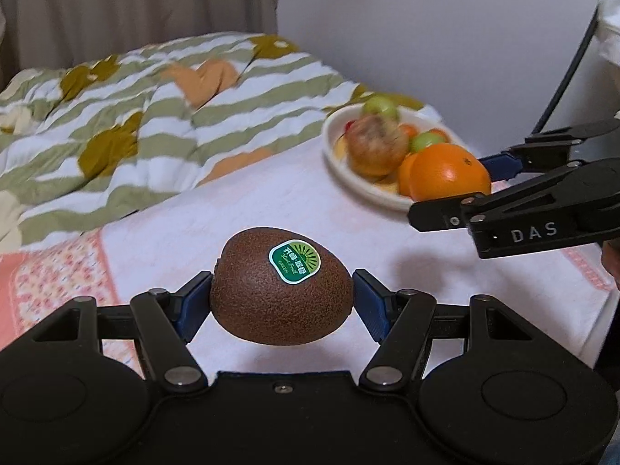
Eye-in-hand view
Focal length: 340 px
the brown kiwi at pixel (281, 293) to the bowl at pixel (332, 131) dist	13.0 in
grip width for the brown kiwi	2.3 in
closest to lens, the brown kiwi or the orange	the brown kiwi
